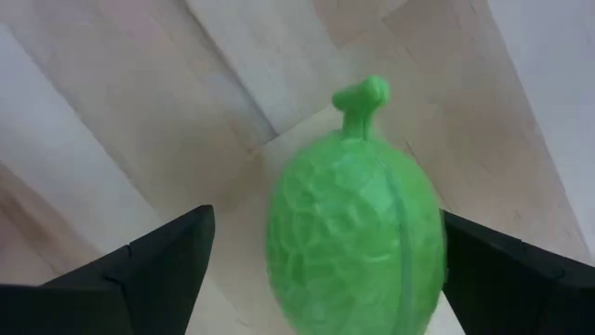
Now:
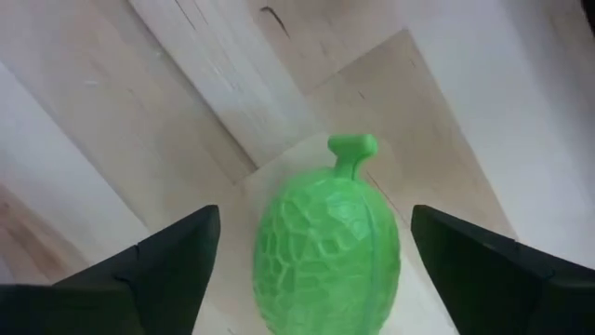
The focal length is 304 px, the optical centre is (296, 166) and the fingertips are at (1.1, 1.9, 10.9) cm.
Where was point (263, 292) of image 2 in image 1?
[275, 285]
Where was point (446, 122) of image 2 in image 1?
[508, 84]
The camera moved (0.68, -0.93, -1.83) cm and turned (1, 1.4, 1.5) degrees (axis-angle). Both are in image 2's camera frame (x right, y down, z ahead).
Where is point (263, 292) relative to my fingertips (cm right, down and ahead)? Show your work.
Match in image 1: (275, 285)
Lens distortion: small
With the camera's turn undone = (275, 285) rotated by (-1, -1.4, -1.5) degrees = (271, 292)
Disparity in x = 271 - 263 = 8 px, too small to triangulate
Estimated depth ≈ 9.1 cm
Right of the camera = (x - centre x) * depth / focal length = (263 - 296) * 9.1 / 304 = -1.0 cm
Down from the camera = (y - centre y) * depth / focal length = (292 - 166) * 9.1 / 304 = 3.8 cm
From the fingertips = (right, down, depth) - fingertips = (-1.0, 3.8, 9.1) - (1.1, 1.9, 10.9) = (-2.1, 1.9, -1.8) cm
Is that point where the fingertips would close? maybe
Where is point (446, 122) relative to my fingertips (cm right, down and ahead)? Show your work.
Match in image 1: (508, 84)
Lens distortion: small
With the camera's turn undone = (508, 84) rotated by (-1, -1.4, -1.5) degrees = (494, 86)
Disparity in x = 494 - 446 = 48 px
Pixels from centre = 494 - 296 = 198 px
Depth = (focal length * move right - pixels from centre * move ahead) / disparity = (304 * 0.68 - 198 * (-1.83)) / 48 = (206.72 - (-362.34)) / 48 = 569.06 / 48 = 11.9 cm
Right of the camera = (x - centre x) * depth / focal length = (446 - 296) * 11.9 / 304 = 5.9 cm
Down from the camera = (y - centre y) * depth / focal length = (122 - 166) * 11.9 / 304 = -1.7 cm
From the fingertips = (right, down, depth) - fingertips = (5.9, -1.7, 11.9) - (1.1, 1.9, 10.9) = (4.8, -3.6, 1.0) cm
Is that point where the fingertips would close? no
